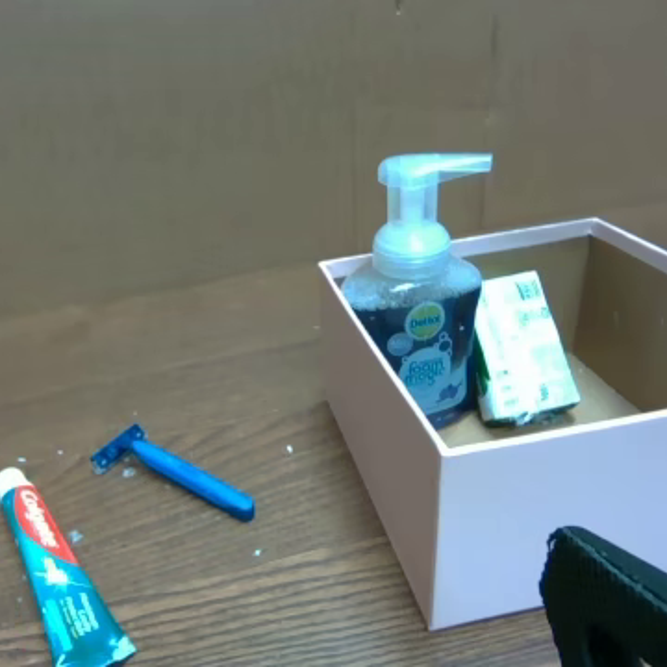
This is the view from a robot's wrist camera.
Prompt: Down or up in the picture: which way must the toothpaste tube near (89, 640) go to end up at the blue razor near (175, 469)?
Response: up

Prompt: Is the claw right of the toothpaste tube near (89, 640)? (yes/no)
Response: Yes

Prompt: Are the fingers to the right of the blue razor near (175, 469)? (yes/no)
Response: Yes

